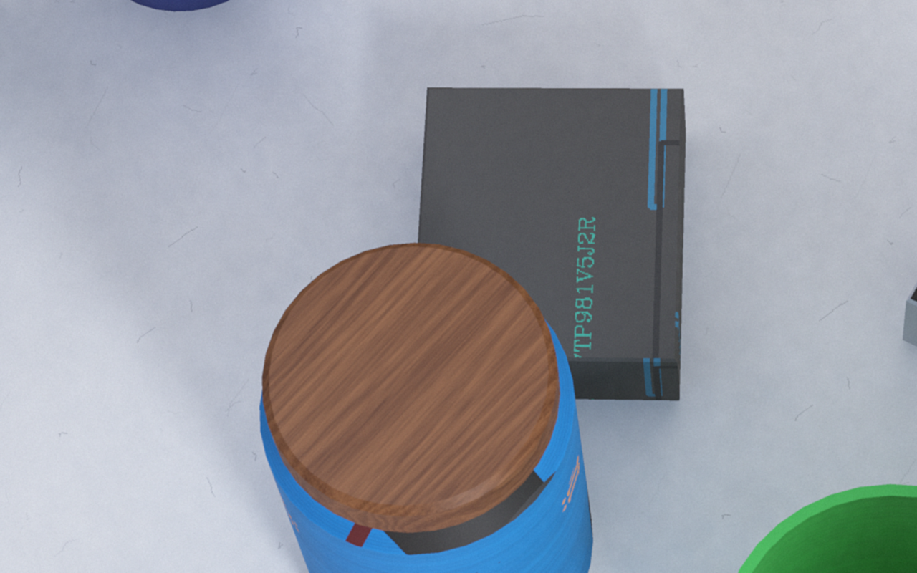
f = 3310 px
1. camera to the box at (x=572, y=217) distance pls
90.8 cm
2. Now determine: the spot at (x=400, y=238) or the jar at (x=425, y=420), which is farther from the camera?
the spot at (x=400, y=238)
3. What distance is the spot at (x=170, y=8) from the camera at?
97.6 cm
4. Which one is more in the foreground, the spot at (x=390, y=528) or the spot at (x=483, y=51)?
the spot at (x=390, y=528)
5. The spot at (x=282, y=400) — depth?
79.1 cm
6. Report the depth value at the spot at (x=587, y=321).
89.5 cm
